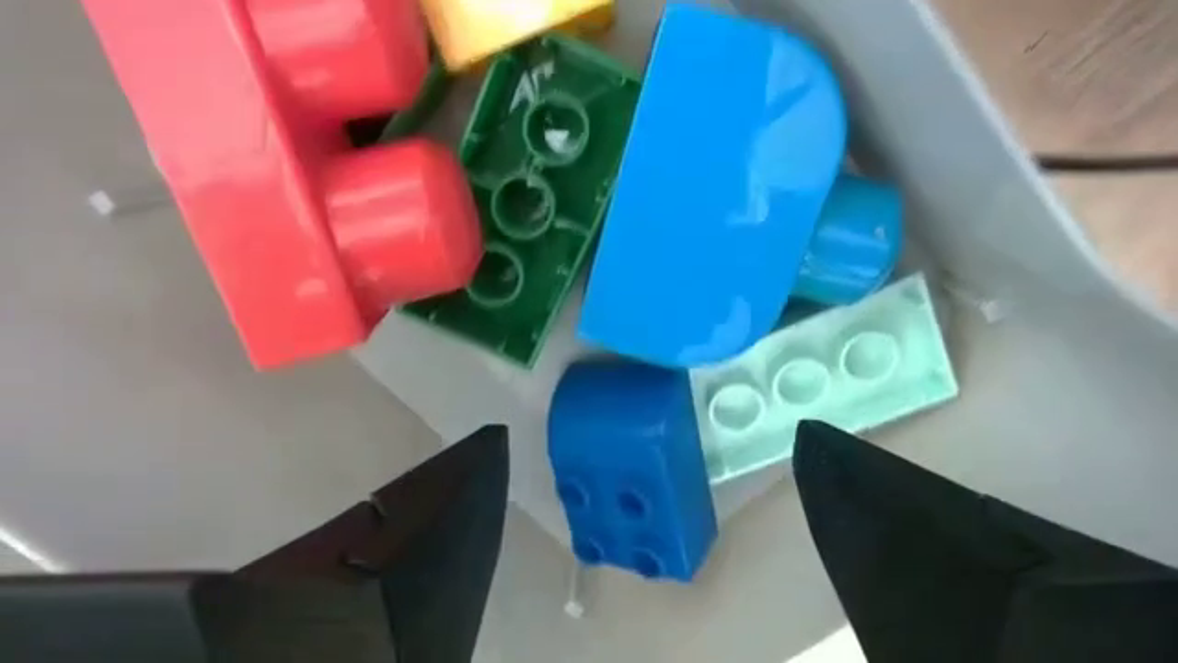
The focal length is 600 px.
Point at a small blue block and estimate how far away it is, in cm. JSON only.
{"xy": [632, 461], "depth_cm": 13.1}
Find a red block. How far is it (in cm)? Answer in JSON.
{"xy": [277, 177], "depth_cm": 8.5}
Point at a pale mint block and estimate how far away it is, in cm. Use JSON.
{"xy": [829, 378], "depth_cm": 13.3}
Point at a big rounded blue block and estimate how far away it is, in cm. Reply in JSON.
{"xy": [709, 185], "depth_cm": 10.6}
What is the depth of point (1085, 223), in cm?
14.2
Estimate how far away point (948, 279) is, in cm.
13.1
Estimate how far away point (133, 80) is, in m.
0.080
